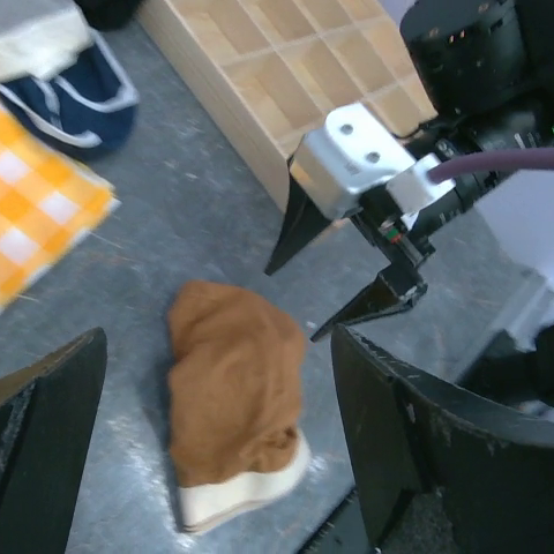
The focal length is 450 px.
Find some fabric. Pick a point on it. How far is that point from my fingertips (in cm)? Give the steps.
Where the fingertips would meet: at (217, 335), depth ~ 14.9 cm
Fabric: at (237, 346), depth ~ 36.9 cm
Ahead = object depth - fingertip depth = 36.9 - 14.9 = 22.0 cm
Right of the fingertips ~ 1.4 cm
Down from the fingertips ~ 3.7 cm
Total distance = sqrt(ahead**2 + right**2 + down**2) = sqrt(22.0**2 + 1.4**2 + 3.7**2) = 22.4 cm
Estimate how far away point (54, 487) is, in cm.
10.3
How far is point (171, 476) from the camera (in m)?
0.36
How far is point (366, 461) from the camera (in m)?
0.11
